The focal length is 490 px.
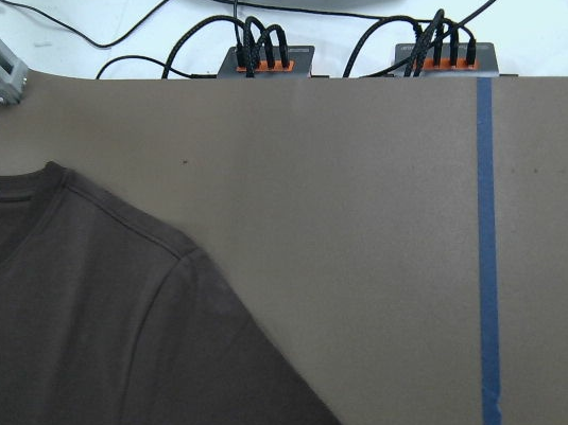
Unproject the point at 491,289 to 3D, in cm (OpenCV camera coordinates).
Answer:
(12.7, 4.7, 30.0)

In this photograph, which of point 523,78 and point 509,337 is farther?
point 523,78

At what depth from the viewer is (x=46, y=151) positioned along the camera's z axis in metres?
0.402

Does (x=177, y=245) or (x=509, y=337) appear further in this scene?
(x=177, y=245)

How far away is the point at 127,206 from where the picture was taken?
365mm

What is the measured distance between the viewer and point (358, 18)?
1.766 ft

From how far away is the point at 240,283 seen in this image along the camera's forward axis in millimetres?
328

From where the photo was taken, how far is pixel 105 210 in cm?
36.6

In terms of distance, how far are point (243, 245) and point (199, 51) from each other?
309mm

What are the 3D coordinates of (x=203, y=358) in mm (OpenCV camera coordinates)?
(-51, 93, 310)

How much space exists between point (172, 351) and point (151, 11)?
0.451 meters

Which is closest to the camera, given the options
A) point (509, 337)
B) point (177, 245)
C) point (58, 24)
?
point (509, 337)

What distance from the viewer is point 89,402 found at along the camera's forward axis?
31.0cm

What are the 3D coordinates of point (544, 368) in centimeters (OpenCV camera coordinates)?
(14.7, 8.9, 27.8)

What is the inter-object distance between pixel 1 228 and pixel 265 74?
0.895ft

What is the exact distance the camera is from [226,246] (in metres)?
0.341

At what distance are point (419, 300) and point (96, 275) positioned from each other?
0.221 m

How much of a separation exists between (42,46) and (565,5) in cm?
59.5

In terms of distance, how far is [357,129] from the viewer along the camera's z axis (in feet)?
1.188

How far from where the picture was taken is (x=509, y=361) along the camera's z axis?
0.924 feet

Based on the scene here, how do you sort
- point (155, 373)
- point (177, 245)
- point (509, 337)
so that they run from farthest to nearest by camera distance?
point (177, 245) → point (155, 373) → point (509, 337)

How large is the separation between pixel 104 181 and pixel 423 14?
1.239 feet

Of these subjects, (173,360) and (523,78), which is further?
(523,78)
